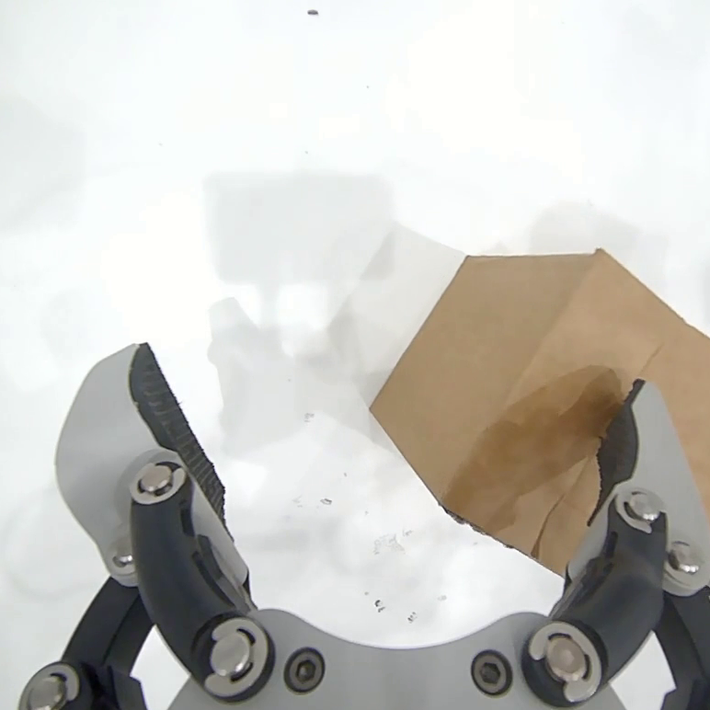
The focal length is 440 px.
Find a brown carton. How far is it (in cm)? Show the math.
Pixel: (503, 395)
Endpoints: (496, 536), (658, 298)
Size in pixels = sqrt((658 - 496)^2 + (536 - 298)^2) = 288 px
Real size: about 7.8 cm
Depth = focal length * real size / size in pixels = 440 * 7.8 / 288 = 11.9 cm
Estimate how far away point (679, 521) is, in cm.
8.4
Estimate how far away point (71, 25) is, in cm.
13.0
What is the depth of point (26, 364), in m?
0.148
